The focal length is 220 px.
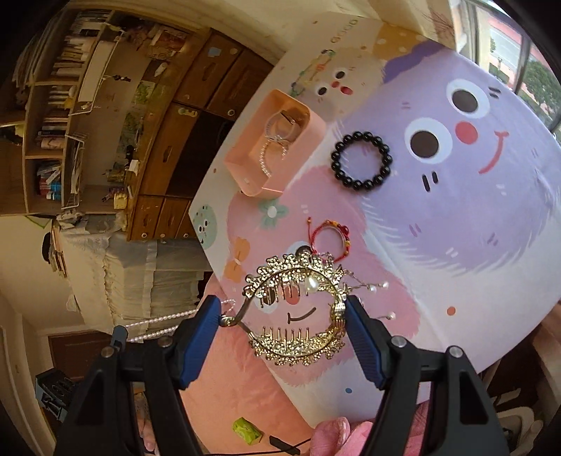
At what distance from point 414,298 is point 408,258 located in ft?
0.175

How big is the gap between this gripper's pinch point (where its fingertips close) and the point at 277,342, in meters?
0.027

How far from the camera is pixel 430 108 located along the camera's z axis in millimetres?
192

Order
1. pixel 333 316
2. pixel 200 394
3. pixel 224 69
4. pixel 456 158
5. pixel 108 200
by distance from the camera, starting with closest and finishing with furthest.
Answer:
pixel 333 316 → pixel 456 158 → pixel 224 69 → pixel 200 394 → pixel 108 200

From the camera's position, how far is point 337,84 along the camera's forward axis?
276mm

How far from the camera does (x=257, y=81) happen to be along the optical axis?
770 millimetres

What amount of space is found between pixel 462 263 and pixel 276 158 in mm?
336

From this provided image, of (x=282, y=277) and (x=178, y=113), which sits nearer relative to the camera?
(x=282, y=277)

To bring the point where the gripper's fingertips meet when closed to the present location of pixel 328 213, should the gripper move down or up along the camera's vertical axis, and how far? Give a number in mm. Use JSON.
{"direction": "up", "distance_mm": 79}

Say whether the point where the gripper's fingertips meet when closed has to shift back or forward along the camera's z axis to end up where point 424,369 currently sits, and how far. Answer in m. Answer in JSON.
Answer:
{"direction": "back", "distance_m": 0.073}

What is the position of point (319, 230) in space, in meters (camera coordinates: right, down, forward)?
(0.058, -0.016, 0.319)

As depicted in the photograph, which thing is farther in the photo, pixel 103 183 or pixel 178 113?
pixel 103 183

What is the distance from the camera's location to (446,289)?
0.202 metres

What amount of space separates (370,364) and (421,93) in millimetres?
325

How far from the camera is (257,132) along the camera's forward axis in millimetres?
374

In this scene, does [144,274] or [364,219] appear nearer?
[364,219]

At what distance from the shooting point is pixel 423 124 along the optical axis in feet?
0.669

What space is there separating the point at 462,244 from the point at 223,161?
417mm

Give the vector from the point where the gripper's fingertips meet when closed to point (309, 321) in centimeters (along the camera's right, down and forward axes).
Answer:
(4.5, 9.5, 20.7)

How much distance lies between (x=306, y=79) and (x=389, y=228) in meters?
0.303

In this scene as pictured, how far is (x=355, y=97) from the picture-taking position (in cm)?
26.1

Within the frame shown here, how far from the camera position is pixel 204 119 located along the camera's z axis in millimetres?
802

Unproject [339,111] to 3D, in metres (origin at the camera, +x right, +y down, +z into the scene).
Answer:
(0.090, -0.204, 0.281)

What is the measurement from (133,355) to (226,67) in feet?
3.184

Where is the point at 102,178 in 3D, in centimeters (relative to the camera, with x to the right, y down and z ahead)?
(-125.2, -44.6, 105.9)

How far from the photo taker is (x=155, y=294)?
1.401 m

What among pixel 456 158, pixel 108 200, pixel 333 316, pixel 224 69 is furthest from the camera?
pixel 108 200
